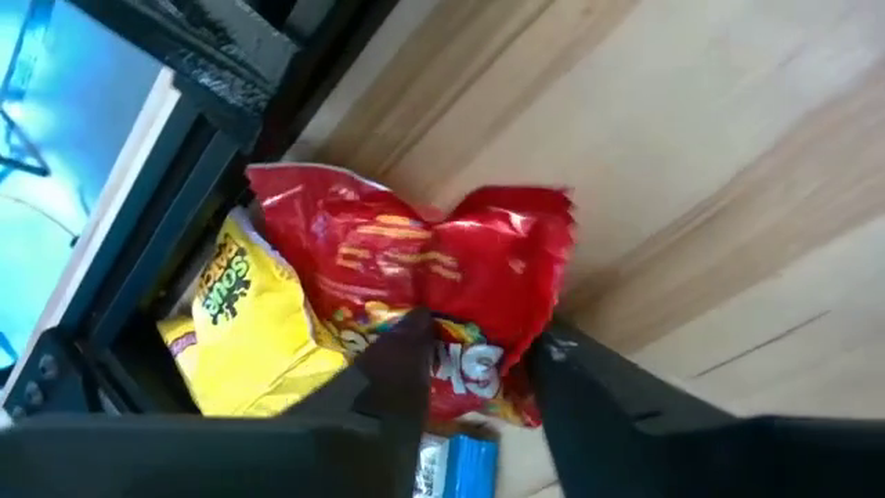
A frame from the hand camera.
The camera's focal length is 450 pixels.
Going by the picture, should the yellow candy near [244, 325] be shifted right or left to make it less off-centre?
Right.

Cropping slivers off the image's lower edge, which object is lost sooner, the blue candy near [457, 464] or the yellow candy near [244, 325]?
The blue candy.

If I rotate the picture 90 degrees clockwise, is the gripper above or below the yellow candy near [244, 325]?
Below.

